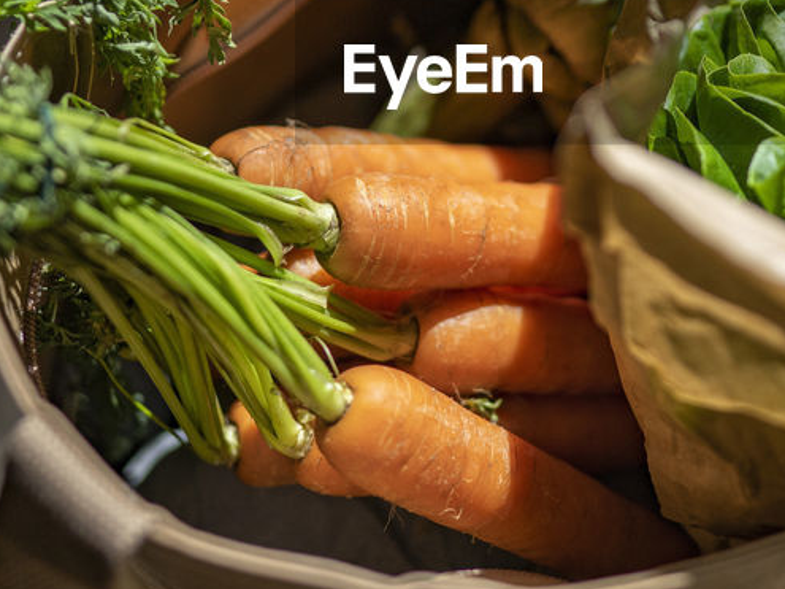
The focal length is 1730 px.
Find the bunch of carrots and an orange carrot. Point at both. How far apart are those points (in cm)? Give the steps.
Bunch of carrots: at (473, 350), depth ≈ 46.8 cm
Orange carrot: at (519, 415), depth ≈ 48.0 cm
Offset in the image plane ≈ 2.3 cm
Depth offset = 48.0 - 46.8 = 1.2 cm
Distance = sqrt(offset in the image plane^2 + depth offset^2) = sqrt(2.3^2 + 1.2^2) = 2.6 cm
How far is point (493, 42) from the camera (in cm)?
53.7
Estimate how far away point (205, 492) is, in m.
0.48
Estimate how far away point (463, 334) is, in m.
0.47
